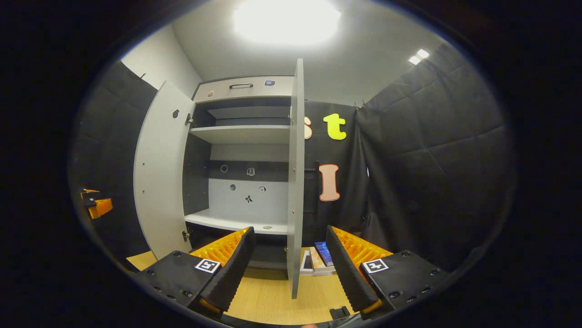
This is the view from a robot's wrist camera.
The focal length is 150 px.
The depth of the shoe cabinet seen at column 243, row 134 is 24 inches.
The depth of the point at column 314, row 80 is 54 inches.
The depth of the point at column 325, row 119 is 47 inches.
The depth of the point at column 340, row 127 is 46 inches.
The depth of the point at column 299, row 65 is 12 inches.
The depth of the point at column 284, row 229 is 21 inches.
